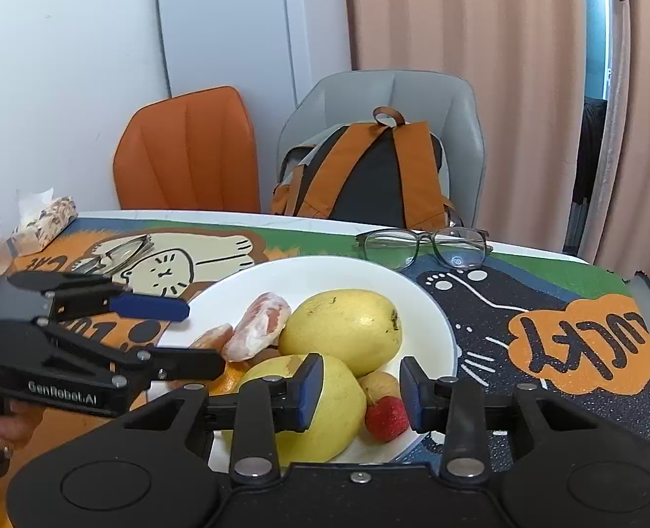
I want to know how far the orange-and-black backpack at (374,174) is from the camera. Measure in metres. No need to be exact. around 0.64 m
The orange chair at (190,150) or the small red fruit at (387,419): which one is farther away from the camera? the orange chair
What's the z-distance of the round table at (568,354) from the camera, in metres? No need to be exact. around 0.23 m
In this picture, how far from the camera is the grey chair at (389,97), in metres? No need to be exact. around 0.74 m
